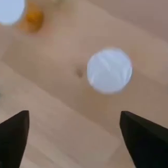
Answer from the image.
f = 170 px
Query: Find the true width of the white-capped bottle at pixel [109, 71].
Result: 0.044 metres
